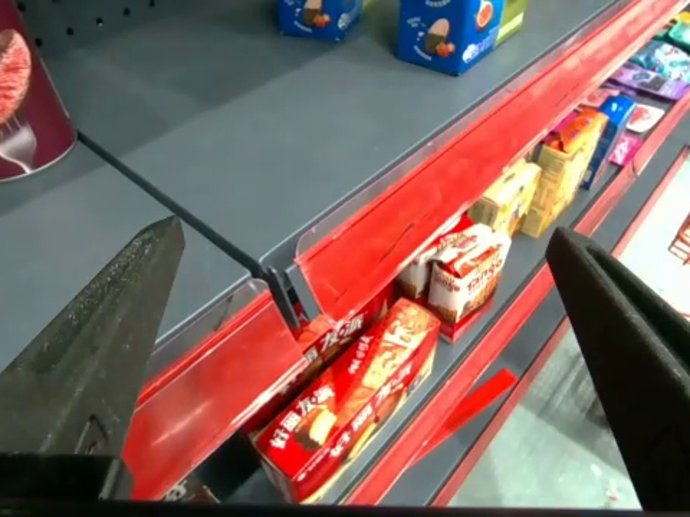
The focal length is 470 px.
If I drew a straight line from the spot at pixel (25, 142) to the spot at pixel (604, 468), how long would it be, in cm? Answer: 113.9
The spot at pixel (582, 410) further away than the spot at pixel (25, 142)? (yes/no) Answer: Yes.
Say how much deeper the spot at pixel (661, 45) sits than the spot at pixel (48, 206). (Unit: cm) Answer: 92.4
